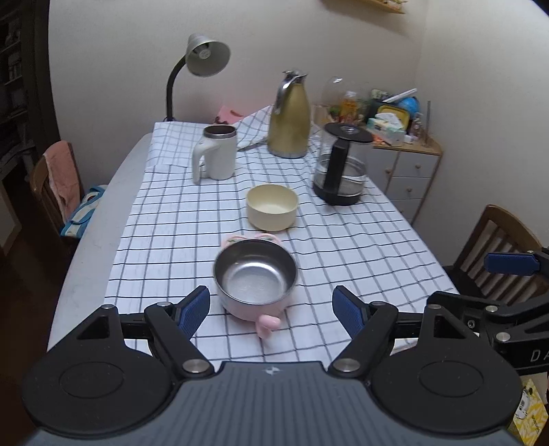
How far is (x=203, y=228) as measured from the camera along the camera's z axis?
20.56 inches

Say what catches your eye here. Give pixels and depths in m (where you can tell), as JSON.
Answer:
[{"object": "wooden chair", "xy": [497, 240]}, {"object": "gold thermos jug", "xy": [290, 116], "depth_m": 0.729}, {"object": "cream bowl", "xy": [272, 207]}, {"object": "white mug", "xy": [216, 154], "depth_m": 0.619}, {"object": "desk lamp", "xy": [202, 58], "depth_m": 0.640}, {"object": "black handle", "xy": [339, 171], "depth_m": 0.522}]

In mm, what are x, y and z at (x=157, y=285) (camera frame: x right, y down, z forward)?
(-195, 97, 402)

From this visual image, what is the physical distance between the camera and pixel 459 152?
921 mm

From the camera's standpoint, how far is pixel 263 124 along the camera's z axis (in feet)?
3.07

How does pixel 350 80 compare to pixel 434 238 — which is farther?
pixel 434 238

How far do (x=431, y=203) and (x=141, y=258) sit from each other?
1329 mm

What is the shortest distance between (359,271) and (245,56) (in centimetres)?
96.1

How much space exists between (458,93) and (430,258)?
0.93 m

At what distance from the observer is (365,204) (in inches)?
25.09

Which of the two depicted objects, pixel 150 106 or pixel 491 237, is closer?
pixel 491 237

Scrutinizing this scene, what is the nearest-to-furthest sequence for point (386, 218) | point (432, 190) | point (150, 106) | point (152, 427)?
point (152, 427) → point (386, 218) → point (150, 106) → point (432, 190)

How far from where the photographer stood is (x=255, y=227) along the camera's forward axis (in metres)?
0.54

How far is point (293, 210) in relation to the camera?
505 millimetres

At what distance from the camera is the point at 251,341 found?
1.136ft

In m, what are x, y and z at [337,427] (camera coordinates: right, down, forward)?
(0.013, 0.040, 0.038)

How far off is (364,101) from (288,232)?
3.050ft

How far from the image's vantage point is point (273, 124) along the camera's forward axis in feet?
2.52
